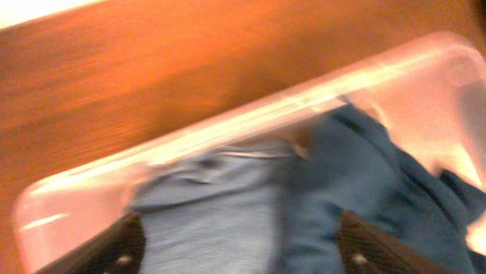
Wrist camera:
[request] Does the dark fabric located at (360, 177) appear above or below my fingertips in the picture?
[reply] above
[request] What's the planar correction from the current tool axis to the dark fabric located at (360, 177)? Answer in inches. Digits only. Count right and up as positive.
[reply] 4.1, -2.2
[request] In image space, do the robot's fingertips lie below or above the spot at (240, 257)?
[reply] above
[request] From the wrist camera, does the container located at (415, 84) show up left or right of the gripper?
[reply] right
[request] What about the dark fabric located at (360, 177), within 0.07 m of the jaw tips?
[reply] no
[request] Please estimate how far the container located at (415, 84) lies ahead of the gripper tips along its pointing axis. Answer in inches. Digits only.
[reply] 10.1
